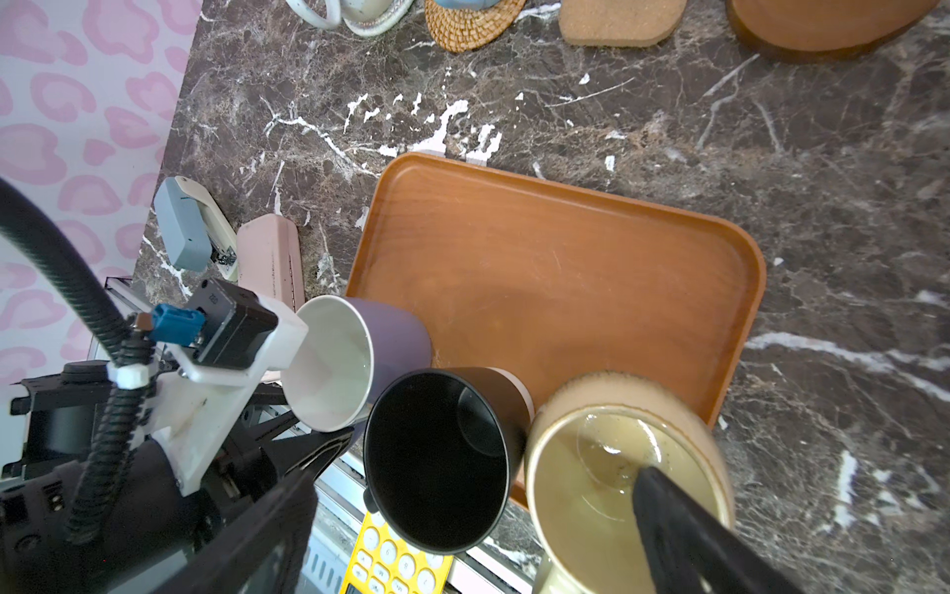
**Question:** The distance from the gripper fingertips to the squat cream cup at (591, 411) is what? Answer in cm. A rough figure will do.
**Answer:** 8

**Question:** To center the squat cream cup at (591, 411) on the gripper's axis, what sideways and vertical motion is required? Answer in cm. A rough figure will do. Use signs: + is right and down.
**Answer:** 6, 3

